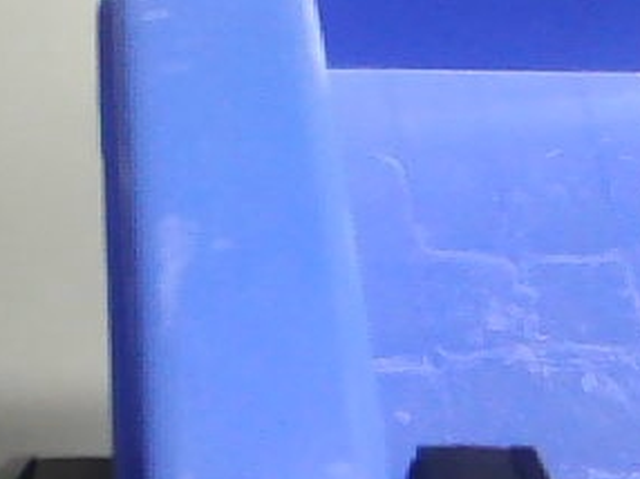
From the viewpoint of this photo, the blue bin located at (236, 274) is 95 millimeters away.
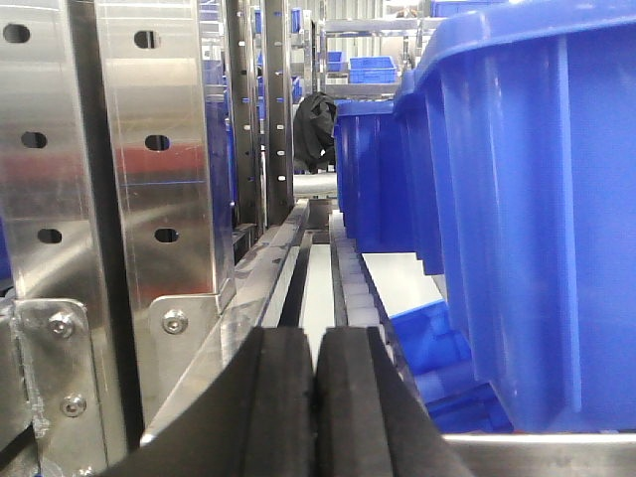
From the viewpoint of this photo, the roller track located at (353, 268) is 395 millimeters away.
